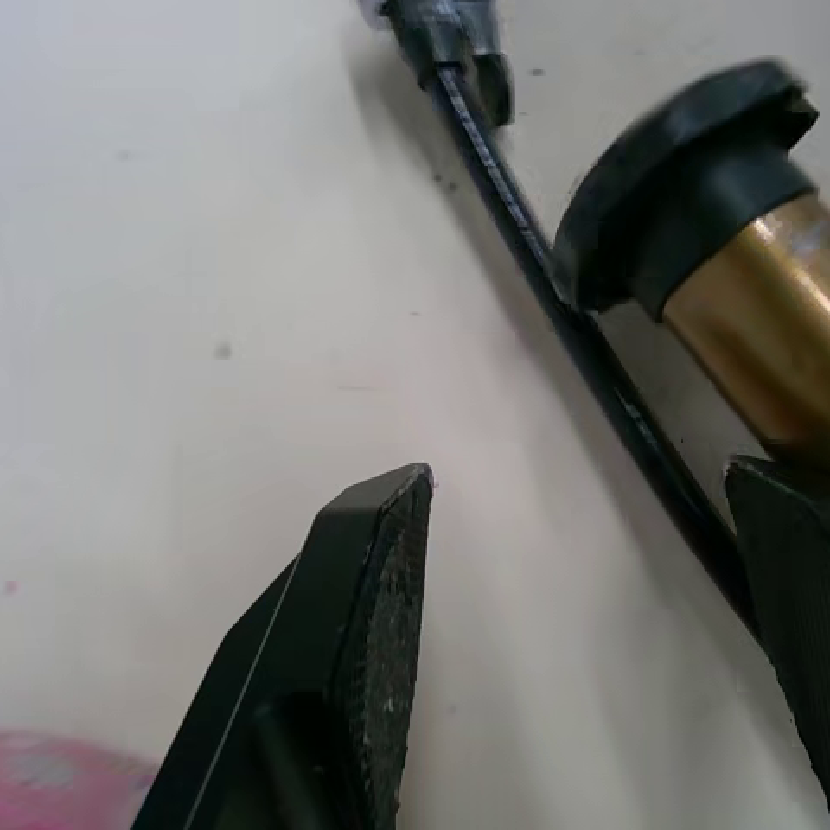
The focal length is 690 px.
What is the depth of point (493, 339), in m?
0.128
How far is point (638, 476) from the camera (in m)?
0.116
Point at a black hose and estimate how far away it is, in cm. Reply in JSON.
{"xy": [625, 407], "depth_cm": 11.5}
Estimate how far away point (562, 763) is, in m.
0.115
